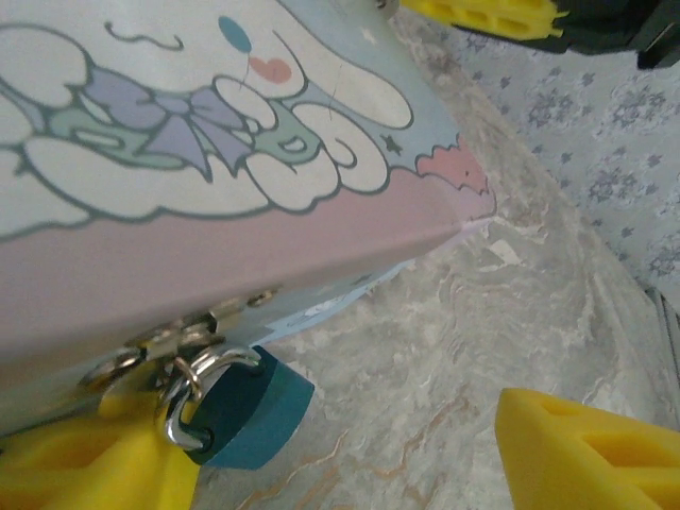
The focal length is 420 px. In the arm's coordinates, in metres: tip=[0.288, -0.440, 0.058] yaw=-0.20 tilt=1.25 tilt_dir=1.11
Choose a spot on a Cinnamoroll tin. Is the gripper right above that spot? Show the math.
Cinnamoroll tin: pixel (266, 250)
Spot straight below the gripper: (267, 451)
Error right in the picture ≈ -0.041 m
Error up in the picture ≈ 0.001 m
Picture right, in the arm's axes = (cos(yaw), sin(yaw)) = (cos(-0.20), sin(-0.20)) = (0.980, -0.199)
Picture up, in the arm's axes = (-sin(yaw), cos(yaw)) = (0.199, 0.980)
Move = error right × picture right + error up × picture up = -0.041 × (0.980, -0.199) + 0.001 × (0.199, 0.980) = (-0.040, 0.009) m
New position = tip + move = (0.288, -0.440) + (-0.040, 0.009) = (0.248, -0.431) m
Distance to move = √((-0.040)² + 0.009²) = 0.041 m
Lined up (within 0.02 m)? 0.041 ≥ 0.02, so no
